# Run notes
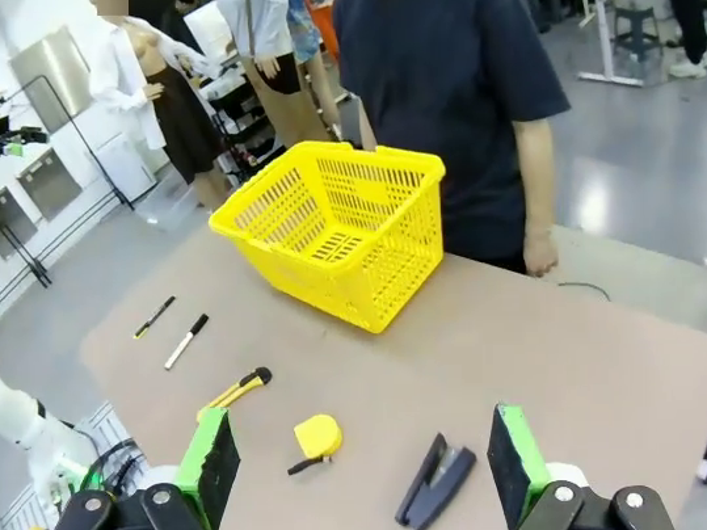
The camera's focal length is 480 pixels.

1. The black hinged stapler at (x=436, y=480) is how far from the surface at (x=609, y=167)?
approximately 2295 mm
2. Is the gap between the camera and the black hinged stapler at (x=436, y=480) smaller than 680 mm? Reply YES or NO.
YES
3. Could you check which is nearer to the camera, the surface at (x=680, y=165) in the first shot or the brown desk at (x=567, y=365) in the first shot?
the brown desk at (x=567, y=365) in the first shot
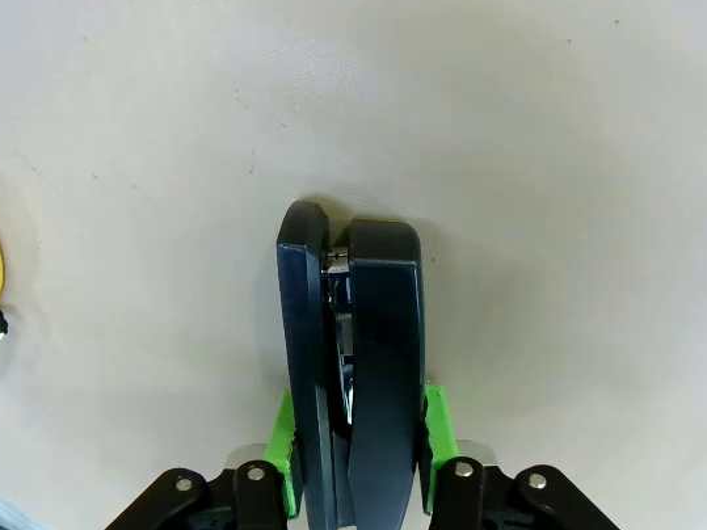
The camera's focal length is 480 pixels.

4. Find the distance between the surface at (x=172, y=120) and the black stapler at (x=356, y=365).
approximately 86 mm
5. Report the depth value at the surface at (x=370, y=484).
approximately 130 mm
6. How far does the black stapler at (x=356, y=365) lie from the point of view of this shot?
approximately 113 mm
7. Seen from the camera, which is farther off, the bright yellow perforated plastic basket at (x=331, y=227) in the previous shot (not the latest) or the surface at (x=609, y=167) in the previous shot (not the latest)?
the surface at (x=609, y=167) in the previous shot (not the latest)
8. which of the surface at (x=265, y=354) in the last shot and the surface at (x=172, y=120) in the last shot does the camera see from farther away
the surface at (x=265, y=354) in the last shot
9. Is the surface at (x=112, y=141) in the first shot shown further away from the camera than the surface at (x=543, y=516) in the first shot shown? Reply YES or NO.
YES
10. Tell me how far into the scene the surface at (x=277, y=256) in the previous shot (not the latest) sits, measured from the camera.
approximately 672 mm
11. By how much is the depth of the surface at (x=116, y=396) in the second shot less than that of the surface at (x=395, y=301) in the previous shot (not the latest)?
544 mm
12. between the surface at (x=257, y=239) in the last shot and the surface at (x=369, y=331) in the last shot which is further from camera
the surface at (x=257, y=239) in the last shot
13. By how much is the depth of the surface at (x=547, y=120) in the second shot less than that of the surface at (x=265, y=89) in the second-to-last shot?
2046 mm
